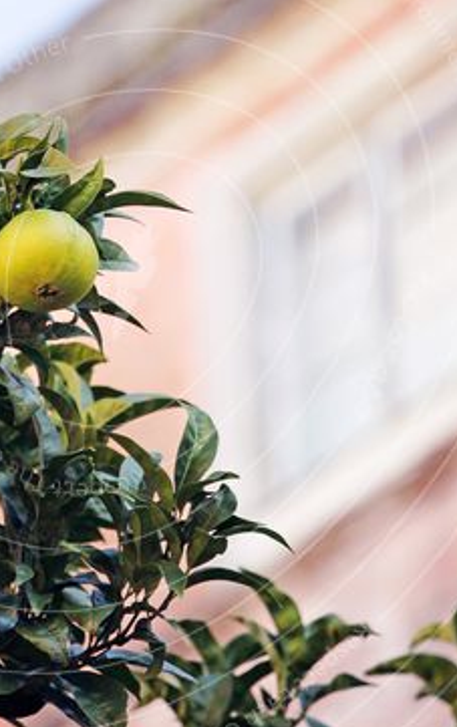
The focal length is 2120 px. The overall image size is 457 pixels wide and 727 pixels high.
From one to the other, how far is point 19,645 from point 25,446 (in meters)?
0.25

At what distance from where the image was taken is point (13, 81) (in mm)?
6991

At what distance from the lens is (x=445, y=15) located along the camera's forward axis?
622cm

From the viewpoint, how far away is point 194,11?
6703mm

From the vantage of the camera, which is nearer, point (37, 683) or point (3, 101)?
point (37, 683)

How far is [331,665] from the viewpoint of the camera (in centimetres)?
560

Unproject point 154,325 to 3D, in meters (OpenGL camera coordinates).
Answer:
(-0.25, 0.13, -7.07)

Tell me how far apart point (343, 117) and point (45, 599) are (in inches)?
156

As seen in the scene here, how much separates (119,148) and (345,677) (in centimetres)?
430

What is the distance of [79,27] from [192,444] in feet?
13.6

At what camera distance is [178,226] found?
6920mm

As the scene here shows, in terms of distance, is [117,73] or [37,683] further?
[117,73]

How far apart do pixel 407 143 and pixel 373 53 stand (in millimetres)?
296

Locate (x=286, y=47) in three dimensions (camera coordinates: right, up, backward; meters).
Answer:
(0.18, 0.98, -6.58)

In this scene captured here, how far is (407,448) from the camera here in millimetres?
6064

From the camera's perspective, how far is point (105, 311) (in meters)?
2.67

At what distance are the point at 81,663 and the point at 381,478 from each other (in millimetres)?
3661

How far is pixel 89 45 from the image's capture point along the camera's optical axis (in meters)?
6.60

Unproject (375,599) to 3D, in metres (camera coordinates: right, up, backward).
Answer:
(0.42, -0.68, -6.15)

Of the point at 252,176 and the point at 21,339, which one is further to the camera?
the point at 252,176

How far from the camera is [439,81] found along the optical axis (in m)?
6.26
